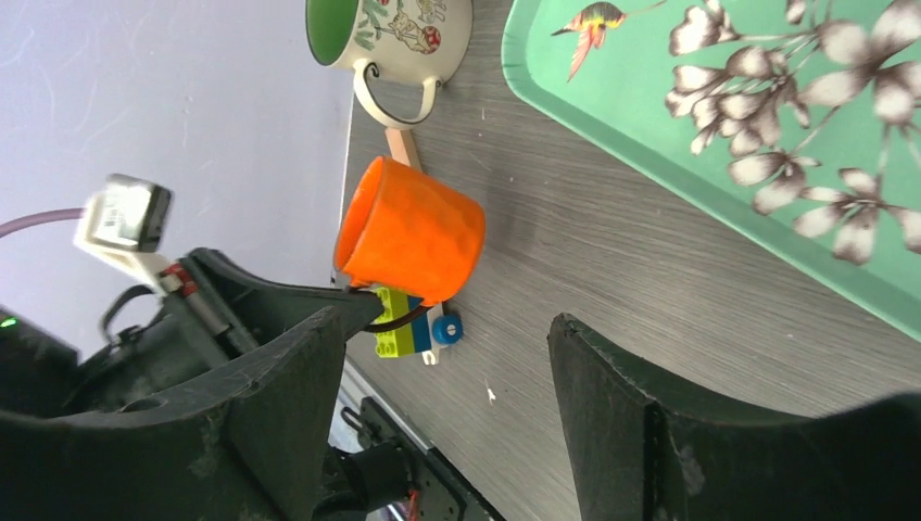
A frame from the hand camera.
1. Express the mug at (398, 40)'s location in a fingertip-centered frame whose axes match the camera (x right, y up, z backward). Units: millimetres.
-42, 198, -224
